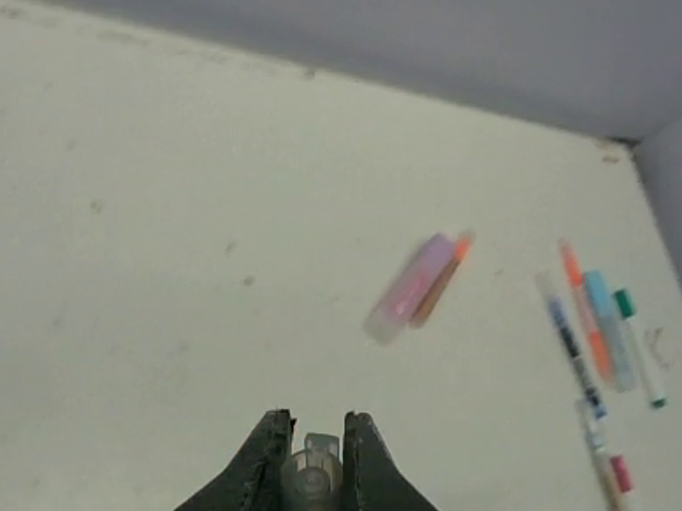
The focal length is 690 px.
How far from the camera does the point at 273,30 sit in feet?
1.90

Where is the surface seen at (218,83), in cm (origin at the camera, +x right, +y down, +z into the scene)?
(-9.4, -13.2, 54.3)

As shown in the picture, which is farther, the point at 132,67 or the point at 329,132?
the point at 329,132

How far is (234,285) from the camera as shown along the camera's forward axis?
46.6 centimetres

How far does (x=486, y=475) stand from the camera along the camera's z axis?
498 mm

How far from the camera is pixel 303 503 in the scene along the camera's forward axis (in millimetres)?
122

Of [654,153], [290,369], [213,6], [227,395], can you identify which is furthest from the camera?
[654,153]

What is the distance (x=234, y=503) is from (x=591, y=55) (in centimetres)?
69.5

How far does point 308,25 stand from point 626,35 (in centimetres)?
31.9

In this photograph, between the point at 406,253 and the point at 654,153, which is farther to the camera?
the point at 654,153

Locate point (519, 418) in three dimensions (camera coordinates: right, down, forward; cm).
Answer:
(14.4, 13.2, 54.1)

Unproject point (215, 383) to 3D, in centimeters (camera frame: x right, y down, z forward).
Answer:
(-7.8, 8.0, 42.5)

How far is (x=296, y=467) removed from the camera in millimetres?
123

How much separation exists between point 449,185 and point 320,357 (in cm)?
23.4

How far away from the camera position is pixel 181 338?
0.43 meters

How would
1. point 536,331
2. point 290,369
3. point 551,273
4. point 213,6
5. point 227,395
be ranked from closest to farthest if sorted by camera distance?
point 227,395 < point 290,369 < point 213,6 < point 536,331 < point 551,273

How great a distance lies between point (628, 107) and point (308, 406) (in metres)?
0.56

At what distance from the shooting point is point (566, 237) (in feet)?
2.25

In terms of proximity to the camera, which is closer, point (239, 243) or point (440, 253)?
point (239, 243)

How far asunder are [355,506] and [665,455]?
61.9cm

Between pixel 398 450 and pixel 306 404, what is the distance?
0.07 m

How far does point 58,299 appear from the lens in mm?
402

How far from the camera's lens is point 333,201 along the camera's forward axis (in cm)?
54.7
